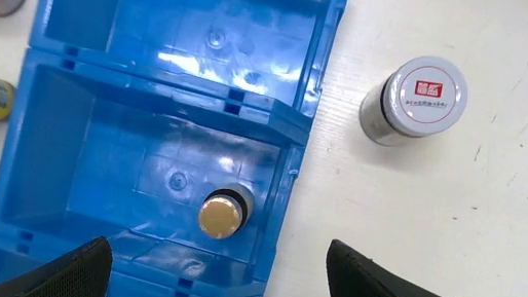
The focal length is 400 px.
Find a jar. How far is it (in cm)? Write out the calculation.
Position in the image: (420, 100)
Opposite edges: (401, 66), (423, 136)
Span in the image = sqrt((423 - 401)^2 + (136 - 66)^2) = 73 px
True span: about 5.8 cm
Distance = focal length * true span / span in the image = 400 * 5.8 / 73 = 31.8 cm
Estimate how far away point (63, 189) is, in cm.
41.4
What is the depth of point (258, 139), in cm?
39.7
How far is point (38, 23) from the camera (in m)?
0.315
